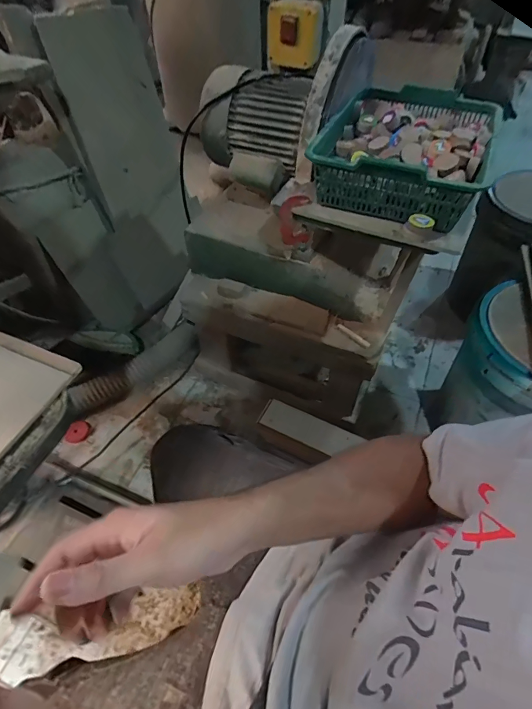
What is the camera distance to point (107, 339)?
3.609ft

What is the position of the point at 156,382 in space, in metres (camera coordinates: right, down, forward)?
(-0.306, 0.078, 1.109)

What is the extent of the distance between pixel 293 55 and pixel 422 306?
3.093 ft

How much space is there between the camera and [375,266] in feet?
2.87

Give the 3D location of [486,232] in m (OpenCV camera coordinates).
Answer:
(0.542, -0.300, 0.977)

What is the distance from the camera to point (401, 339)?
1.24 m

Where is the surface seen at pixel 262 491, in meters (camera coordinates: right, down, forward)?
(-0.003, 0.100, 0.291)

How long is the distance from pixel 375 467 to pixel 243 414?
27.81 inches

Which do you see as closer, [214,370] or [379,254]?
[379,254]

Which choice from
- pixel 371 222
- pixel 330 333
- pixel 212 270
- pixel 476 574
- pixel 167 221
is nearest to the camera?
pixel 476 574

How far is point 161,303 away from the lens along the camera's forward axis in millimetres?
1238

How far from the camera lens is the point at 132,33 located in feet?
3.30

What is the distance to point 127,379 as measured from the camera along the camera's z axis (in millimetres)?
1084

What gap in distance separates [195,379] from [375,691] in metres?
0.94

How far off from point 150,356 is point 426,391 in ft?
2.54

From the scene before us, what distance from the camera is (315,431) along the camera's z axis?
0.82 m

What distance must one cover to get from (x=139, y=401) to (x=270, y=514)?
2.853ft

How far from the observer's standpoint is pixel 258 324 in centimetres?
83.6

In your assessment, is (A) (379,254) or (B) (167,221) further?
(B) (167,221)

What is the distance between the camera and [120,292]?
3.875ft

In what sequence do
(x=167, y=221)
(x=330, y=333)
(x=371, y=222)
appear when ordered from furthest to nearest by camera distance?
(x=167, y=221) → (x=330, y=333) → (x=371, y=222)

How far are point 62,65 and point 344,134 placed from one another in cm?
92.6

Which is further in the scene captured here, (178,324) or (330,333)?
(178,324)
